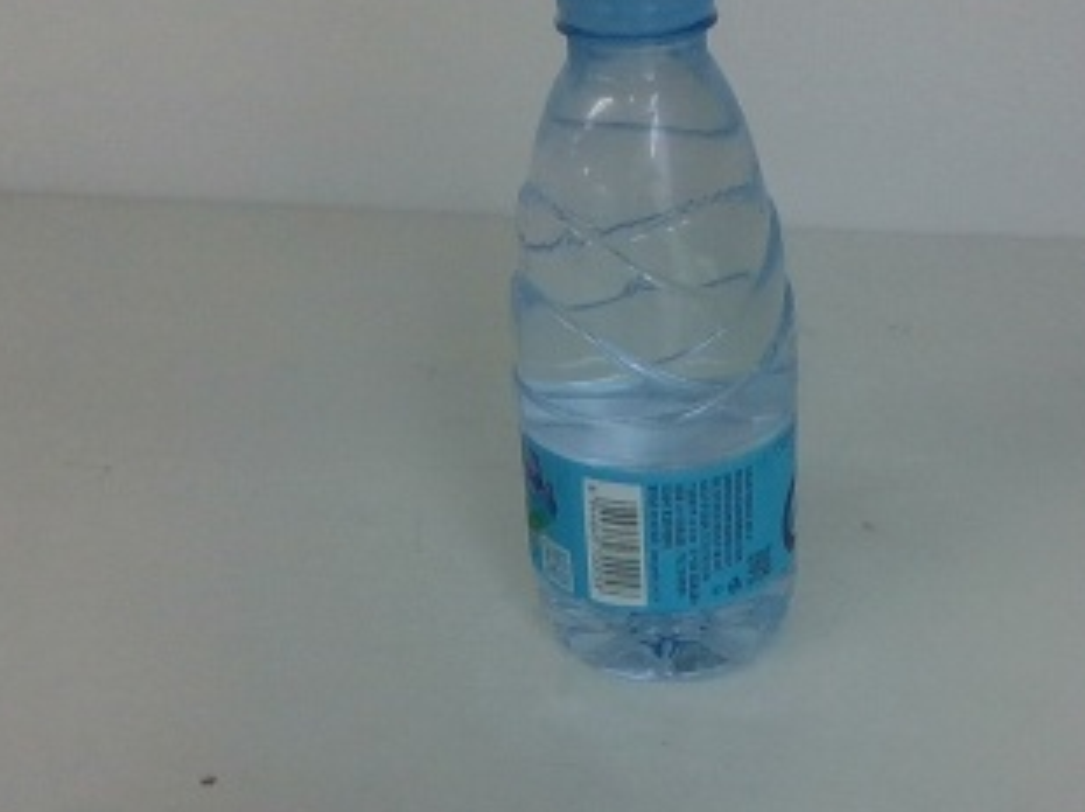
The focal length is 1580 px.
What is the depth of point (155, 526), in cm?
46.1
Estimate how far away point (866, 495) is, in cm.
47.2
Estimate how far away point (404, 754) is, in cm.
37.6
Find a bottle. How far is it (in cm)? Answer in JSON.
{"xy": [645, 285], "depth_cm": 33.2}
